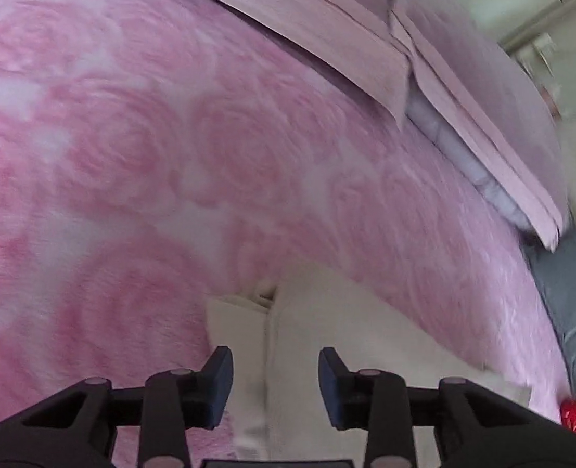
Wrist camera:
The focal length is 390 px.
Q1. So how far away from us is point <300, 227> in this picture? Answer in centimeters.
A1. 33.2 cm

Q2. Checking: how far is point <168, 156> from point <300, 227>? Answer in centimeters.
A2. 12.8 cm

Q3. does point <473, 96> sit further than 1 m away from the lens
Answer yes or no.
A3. No

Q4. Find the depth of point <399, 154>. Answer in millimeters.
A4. 569 mm

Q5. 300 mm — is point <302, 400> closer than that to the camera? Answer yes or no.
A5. Yes

